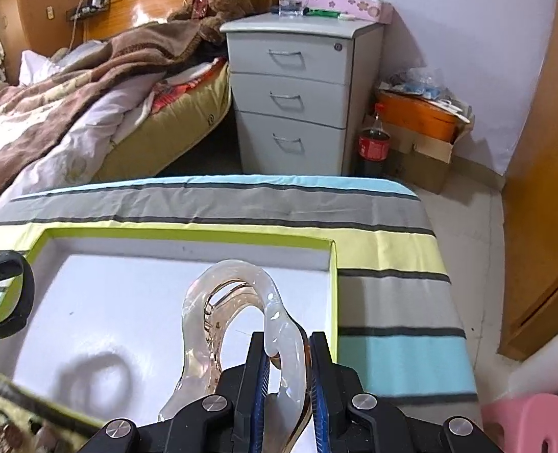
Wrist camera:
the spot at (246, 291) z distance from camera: 123 mm
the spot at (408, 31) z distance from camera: 943 mm
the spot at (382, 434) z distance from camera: 60 mm
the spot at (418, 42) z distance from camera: 955 mm
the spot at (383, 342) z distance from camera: 198 mm
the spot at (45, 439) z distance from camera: 122 mm
